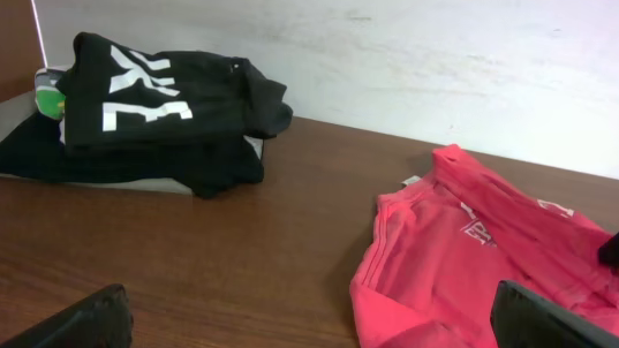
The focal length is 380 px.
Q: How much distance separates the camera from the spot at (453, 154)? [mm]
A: 509 mm
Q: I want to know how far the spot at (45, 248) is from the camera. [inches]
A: 12.2 in
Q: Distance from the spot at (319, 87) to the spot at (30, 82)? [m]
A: 0.484 m
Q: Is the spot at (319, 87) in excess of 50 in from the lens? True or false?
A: false
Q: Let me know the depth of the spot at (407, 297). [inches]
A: 12.3 in
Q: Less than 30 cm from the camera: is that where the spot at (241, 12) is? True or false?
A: false
